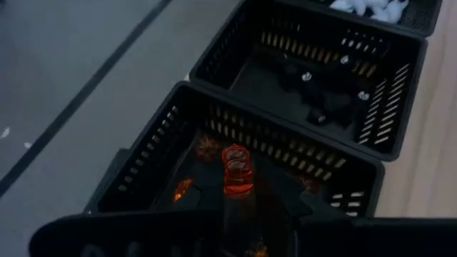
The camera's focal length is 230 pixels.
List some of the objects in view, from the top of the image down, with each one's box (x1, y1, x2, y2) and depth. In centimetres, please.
- black plastic basket: [190, 0, 426, 161]; 19.4 cm
- black plastic basket: [283, 0, 442, 37]; 19.2 cm
- white plastic part: [371, 7, 390, 22]; 23.6 cm
- black plastic basket: [86, 82, 384, 216]; 18.9 cm

